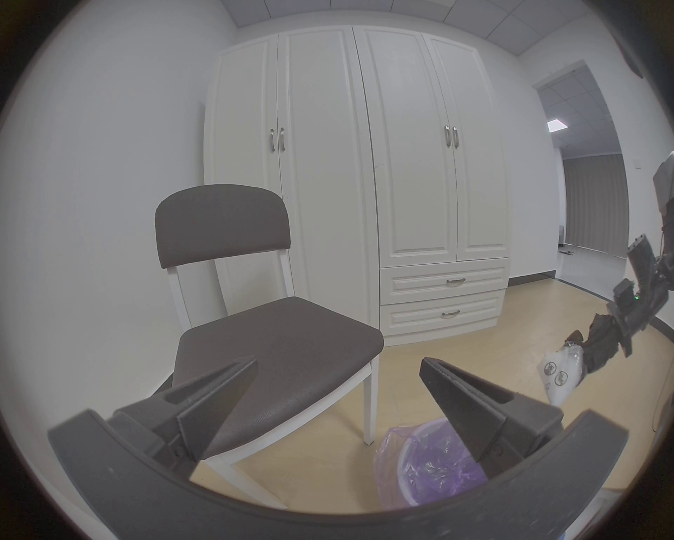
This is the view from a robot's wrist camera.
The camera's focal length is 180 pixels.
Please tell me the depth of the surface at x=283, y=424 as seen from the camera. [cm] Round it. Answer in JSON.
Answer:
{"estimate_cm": 22}
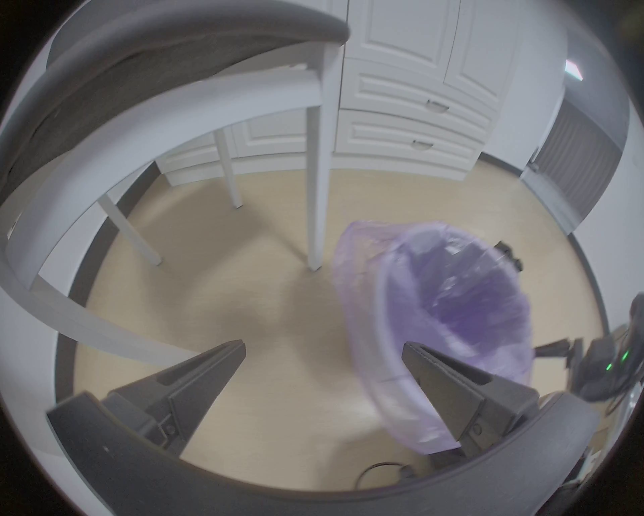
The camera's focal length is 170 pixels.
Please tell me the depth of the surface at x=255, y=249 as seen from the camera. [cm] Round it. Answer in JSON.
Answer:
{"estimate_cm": 47}
